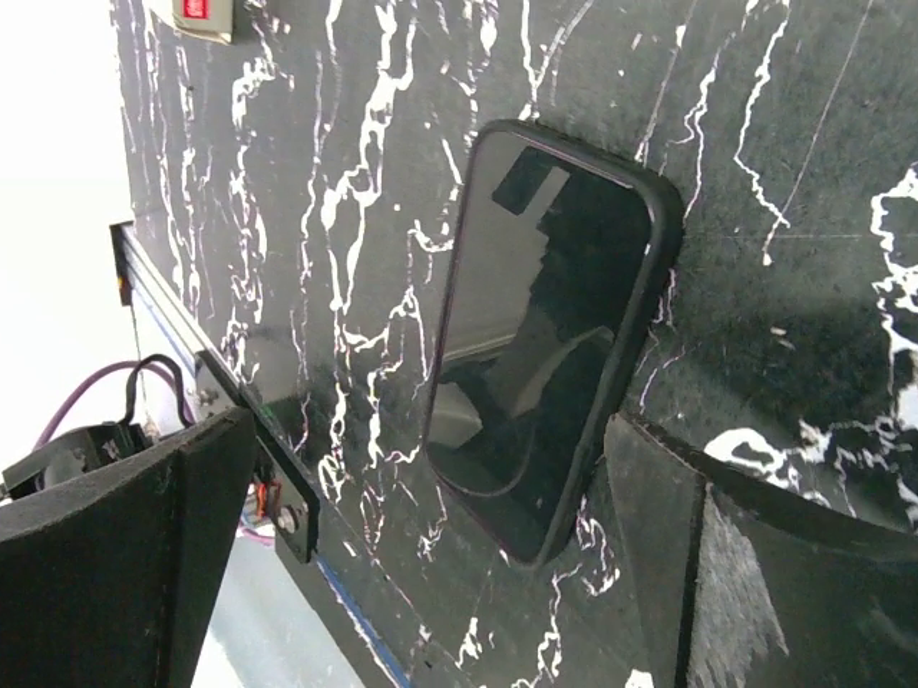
Q: Please check if the fingers are aligned to the phone at [568, 228] within 2.9 centimeters. Return a boolean.
A: False
Q: How far should the end effector advance along its axis to be level with the phone at [568, 228]? A rough figure will do.
A: 6 centimeters
